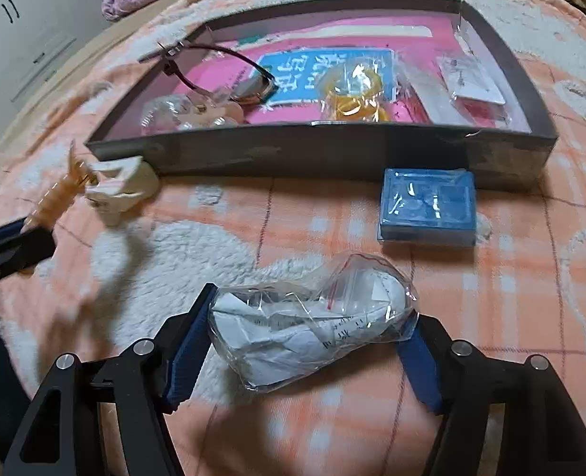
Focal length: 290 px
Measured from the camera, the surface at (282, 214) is 15cm away.
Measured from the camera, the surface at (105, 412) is 12cm away.
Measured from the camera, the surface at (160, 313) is 14cm away.
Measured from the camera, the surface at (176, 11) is 51cm away.
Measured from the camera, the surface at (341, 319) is 9cm away.
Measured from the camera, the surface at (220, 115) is 17cm away.
